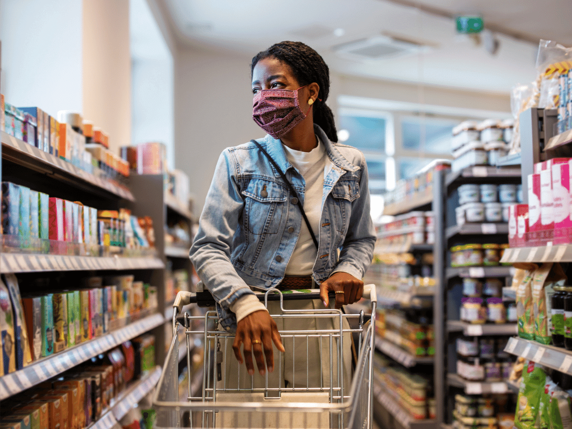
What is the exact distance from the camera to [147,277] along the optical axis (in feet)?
13.0

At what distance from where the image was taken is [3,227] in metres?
1.77

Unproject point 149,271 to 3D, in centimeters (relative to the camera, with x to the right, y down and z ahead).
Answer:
(-102, 43, 398)

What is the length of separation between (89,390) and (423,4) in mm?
6040

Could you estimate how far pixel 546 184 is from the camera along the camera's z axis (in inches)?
80.2

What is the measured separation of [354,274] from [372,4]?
5.89 meters

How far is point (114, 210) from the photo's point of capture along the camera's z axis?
329 cm

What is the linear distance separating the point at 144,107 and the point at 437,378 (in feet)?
17.2

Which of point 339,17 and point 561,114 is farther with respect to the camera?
point 339,17

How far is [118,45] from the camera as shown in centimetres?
453

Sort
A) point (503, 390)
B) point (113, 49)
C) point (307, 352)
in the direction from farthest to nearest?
point (113, 49) > point (503, 390) > point (307, 352)

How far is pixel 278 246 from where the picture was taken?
5.34ft

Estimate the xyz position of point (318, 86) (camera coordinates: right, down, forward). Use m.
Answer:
(0.11, -0.42, 1.75)

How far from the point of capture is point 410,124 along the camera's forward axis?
10672 mm

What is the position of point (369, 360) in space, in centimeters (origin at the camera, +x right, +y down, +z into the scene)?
(22, 39, 141)

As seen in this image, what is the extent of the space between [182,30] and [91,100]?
13.8 feet

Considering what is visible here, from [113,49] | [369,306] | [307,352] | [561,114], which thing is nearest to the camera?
[307,352]

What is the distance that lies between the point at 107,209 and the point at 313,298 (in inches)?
96.2

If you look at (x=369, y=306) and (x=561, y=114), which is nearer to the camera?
(x=561, y=114)

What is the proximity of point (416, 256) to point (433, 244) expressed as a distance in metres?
0.70

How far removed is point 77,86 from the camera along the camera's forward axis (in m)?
3.52

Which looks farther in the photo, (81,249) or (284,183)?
(81,249)

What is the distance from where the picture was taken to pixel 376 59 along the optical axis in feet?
28.6
